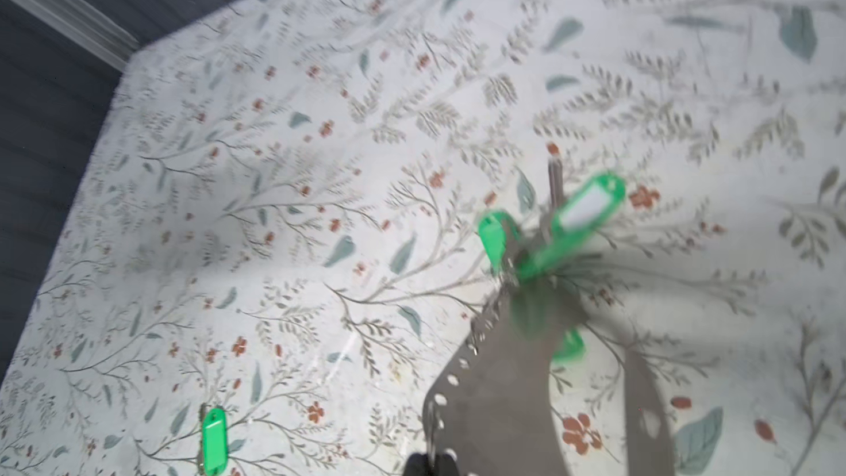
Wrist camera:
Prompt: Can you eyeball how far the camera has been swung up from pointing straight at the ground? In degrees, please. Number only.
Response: 36

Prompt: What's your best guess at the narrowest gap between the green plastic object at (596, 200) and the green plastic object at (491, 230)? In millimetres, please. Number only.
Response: 13

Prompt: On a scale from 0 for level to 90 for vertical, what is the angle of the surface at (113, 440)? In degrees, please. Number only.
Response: 0

